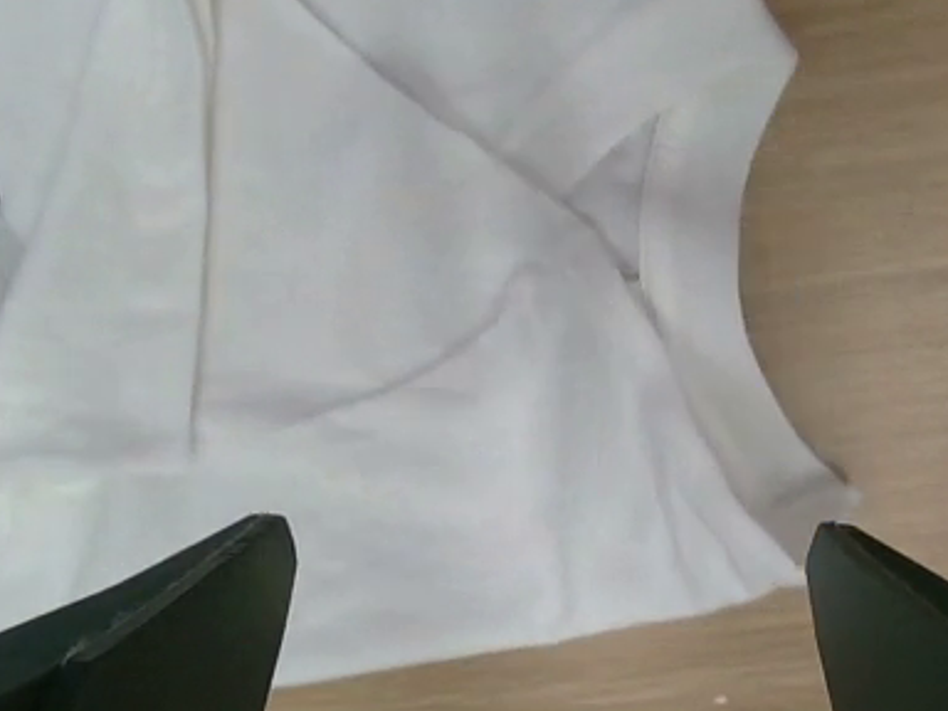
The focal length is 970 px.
required lateral move for the white t-shirt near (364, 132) ... left
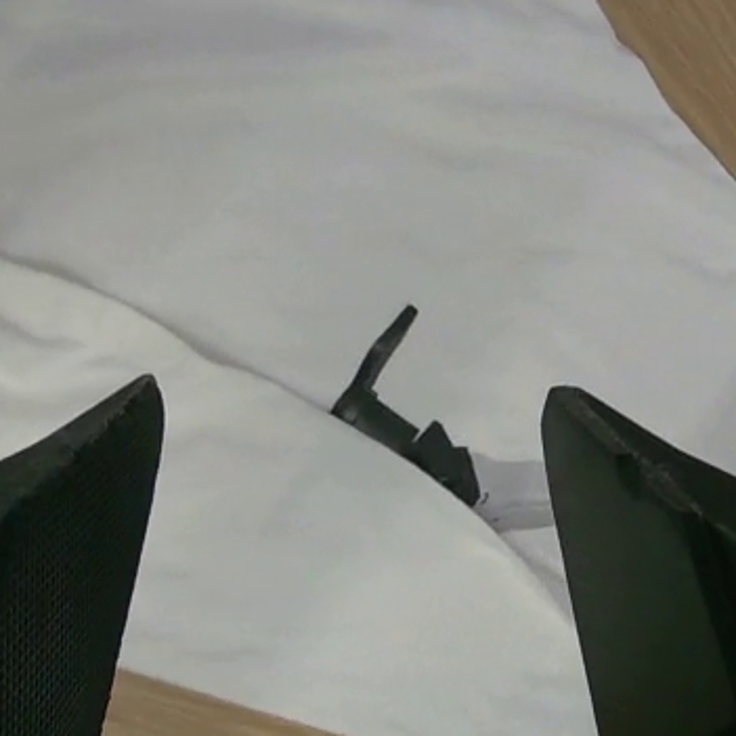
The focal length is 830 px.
required lateral move for the black clamp ... right
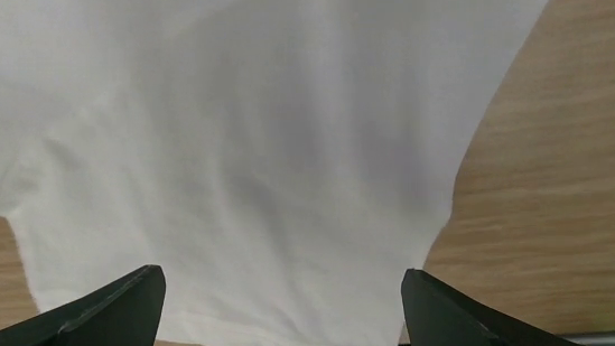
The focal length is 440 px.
required lateral move for the white t-shirt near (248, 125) ... left
